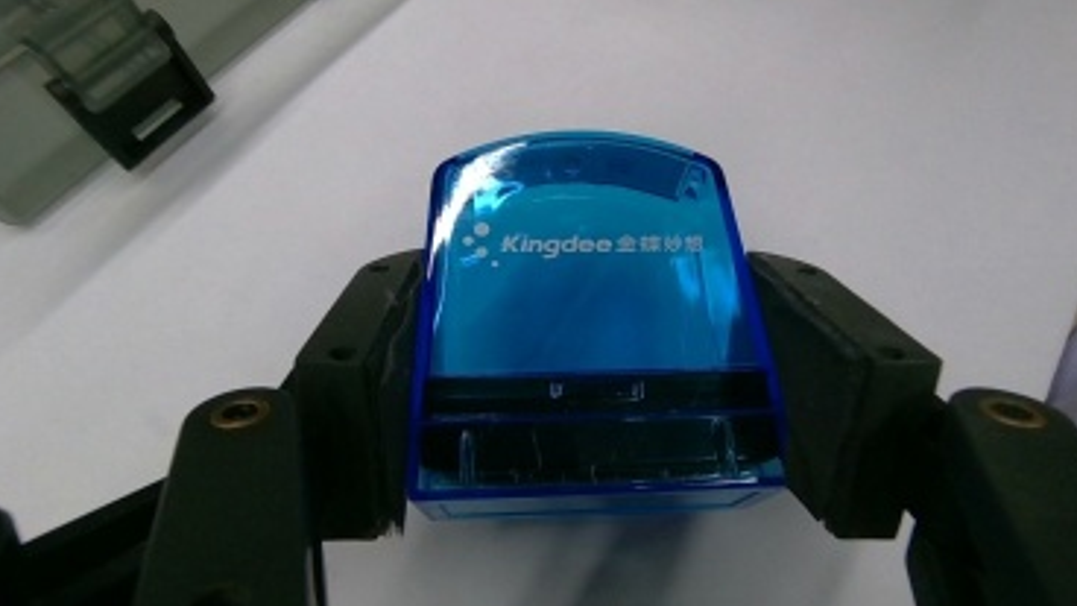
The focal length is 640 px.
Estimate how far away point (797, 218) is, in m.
0.141
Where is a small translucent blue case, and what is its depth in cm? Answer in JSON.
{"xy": [598, 402], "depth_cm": 8.5}
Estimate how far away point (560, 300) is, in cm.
9.3
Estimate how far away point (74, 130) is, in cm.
15.3
